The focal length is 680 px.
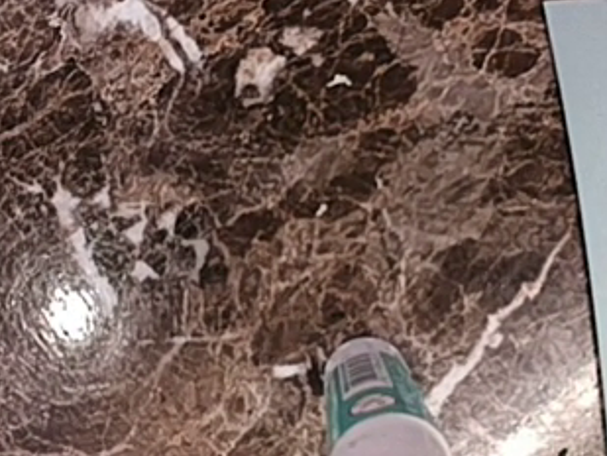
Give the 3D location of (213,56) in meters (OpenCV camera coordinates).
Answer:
(-0.025, -0.047, 0.182)

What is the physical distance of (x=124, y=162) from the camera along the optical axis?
184 millimetres

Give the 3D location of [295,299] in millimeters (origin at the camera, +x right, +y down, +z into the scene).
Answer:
(-2, 20, 185)

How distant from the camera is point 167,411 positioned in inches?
7.40

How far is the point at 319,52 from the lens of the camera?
0.181 meters

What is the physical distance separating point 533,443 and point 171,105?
5.63 inches

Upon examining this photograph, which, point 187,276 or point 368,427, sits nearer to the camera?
point 368,427

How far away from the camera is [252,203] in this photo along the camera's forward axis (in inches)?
7.24

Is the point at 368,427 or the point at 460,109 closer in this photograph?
the point at 368,427

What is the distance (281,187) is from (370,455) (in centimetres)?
9.5

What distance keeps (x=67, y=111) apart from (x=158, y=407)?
88 millimetres

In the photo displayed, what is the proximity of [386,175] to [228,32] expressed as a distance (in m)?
0.059

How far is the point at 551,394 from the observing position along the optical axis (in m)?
0.186

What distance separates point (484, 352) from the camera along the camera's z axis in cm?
18.5

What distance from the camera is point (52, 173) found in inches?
7.27

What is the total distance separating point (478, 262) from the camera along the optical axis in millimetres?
184

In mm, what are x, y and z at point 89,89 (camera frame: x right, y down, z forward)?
(-61, -38, 183)

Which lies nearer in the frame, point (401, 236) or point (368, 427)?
point (368, 427)

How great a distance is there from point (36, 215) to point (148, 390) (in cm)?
5.9

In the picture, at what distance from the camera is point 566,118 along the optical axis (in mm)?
179
